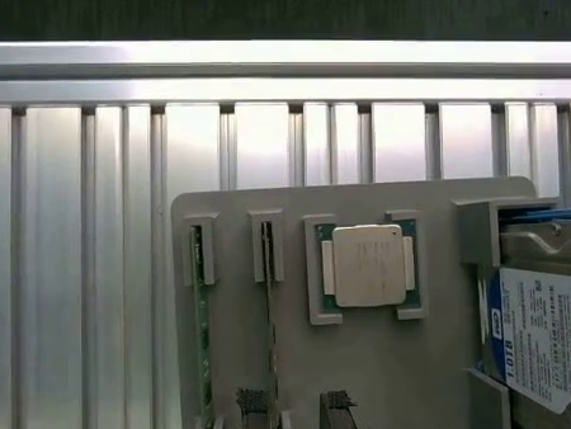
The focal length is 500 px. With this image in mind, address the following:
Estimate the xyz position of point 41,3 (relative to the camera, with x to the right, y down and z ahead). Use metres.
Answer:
(-0.556, -0.481, 1.115)

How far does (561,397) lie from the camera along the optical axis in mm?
206

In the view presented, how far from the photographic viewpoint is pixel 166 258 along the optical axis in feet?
0.93

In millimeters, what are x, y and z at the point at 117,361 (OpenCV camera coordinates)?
(-95, 83, 278)

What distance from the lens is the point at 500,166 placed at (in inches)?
11.93

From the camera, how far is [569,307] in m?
0.20

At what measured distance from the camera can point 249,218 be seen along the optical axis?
10.95 inches

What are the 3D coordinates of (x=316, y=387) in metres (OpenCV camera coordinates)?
(0.017, 0.096, 0.275)

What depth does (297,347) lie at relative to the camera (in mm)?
275

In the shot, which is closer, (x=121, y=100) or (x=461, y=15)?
(x=121, y=100)

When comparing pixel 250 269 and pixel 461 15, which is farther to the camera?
pixel 461 15

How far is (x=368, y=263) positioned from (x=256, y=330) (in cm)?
7.1

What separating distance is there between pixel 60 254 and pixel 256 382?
0.13m

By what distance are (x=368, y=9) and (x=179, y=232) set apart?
3.477 feet

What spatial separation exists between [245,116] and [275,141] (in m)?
0.02

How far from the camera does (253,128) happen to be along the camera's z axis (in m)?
0.29

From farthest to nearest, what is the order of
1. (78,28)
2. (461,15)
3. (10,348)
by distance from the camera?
(461,15)
(78,28)
(10,348)

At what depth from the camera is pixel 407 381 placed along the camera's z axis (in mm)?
279

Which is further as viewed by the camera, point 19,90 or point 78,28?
point 78,28

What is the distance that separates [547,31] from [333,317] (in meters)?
1.23

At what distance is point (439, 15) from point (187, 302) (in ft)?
3.73

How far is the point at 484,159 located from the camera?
0.29 m

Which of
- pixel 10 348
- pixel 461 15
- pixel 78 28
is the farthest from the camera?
pixel 461 15
